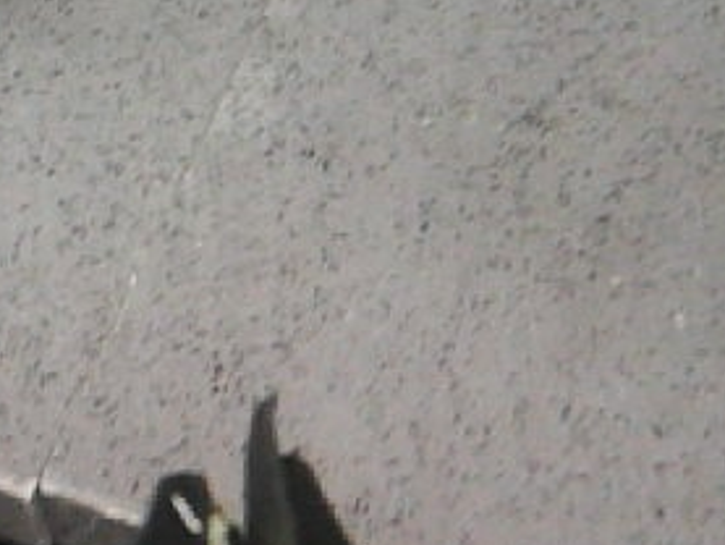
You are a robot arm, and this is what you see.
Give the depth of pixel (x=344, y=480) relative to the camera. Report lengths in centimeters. 30.4 cm.
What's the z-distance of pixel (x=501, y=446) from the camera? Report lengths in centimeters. 31.2 cm.
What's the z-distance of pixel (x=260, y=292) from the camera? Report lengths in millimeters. 327 mm.
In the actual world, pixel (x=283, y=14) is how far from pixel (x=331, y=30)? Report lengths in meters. 0.015 m.
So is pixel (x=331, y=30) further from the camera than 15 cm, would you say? Yes.
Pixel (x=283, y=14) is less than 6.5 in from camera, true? No.
